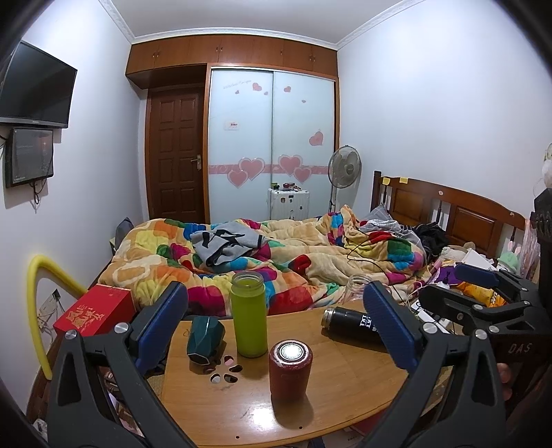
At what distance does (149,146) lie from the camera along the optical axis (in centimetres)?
241.3

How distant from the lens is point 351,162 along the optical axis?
1.95m

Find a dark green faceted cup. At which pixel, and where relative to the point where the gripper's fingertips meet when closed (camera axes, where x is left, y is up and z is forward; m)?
(205, 339), offset (0.134, -0.186, 0.212)

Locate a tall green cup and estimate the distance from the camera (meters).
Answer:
(248,314), 0.338 meters

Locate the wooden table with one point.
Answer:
(310, 414)

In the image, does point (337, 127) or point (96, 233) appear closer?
point (96, 233)

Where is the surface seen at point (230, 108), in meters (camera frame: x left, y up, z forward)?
(0.497, 1.255, 2.039)

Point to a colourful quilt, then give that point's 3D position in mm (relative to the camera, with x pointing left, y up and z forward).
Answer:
(276, 255), at (0, -148, 969)

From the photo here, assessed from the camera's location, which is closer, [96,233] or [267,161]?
[96,233]

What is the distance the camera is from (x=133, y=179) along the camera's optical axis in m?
2.25

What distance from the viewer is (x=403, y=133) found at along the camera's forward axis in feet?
4.57

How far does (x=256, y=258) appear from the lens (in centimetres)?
95.4

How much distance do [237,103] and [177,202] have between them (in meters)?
1.57

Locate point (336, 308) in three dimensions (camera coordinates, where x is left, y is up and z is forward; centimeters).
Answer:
(-13.6, -19.5, 43.9)

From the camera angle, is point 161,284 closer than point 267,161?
Yes

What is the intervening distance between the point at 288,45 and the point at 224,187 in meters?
1.92

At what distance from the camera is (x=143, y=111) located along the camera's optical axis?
2.22 meters

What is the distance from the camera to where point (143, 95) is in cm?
213.2

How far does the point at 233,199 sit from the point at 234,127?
80.5 centimetres

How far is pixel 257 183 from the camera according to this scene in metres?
2.35

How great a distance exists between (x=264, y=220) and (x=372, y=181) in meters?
1.27

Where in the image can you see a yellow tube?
(31, 293)

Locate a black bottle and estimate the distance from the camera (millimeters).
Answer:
(351, 328), 398 millimeters
